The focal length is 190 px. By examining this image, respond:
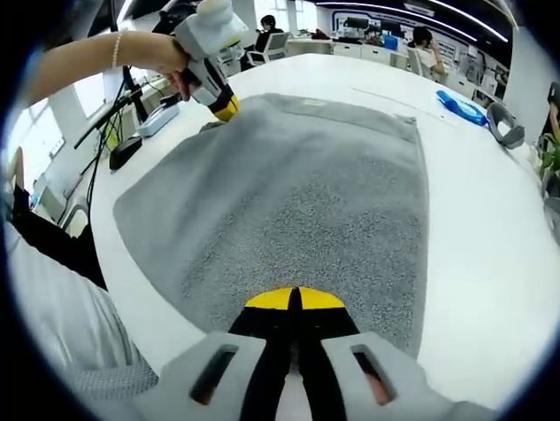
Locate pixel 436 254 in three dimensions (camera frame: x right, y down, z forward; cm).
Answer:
(13.7, 4.1, 11.9)

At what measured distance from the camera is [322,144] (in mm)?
220

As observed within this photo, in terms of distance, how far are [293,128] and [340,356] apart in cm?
26.2

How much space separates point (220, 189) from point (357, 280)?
0.157 metres

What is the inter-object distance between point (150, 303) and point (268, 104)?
13.22 inches

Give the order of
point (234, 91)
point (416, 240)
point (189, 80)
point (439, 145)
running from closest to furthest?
point (416, 240) → point (189, 80) → point (439, 145) → point (234, 91)

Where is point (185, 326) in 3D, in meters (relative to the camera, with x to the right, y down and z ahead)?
(-0.077, 0.093, 0.115)

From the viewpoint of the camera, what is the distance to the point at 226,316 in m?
0.118

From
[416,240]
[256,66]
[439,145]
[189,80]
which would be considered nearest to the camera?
[416,240]

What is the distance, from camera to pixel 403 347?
0.273 feet

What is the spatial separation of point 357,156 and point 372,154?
0.070ft

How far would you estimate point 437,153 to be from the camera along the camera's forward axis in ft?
0.636

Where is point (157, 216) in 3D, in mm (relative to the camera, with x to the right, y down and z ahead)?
(-140, 8, 180)

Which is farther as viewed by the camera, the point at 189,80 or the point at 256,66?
the point at 256,66

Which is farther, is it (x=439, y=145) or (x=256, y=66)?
(x=256, y=66)

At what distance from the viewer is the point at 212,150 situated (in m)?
0.226

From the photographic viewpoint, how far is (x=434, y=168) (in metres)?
0.177

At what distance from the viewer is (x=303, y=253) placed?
0.141 metres

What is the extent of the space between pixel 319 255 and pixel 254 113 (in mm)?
233

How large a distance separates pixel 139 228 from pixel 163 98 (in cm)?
37.5

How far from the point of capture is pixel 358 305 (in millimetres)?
111

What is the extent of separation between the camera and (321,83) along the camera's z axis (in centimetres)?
37.8

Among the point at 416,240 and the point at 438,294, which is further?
the point at 416,240
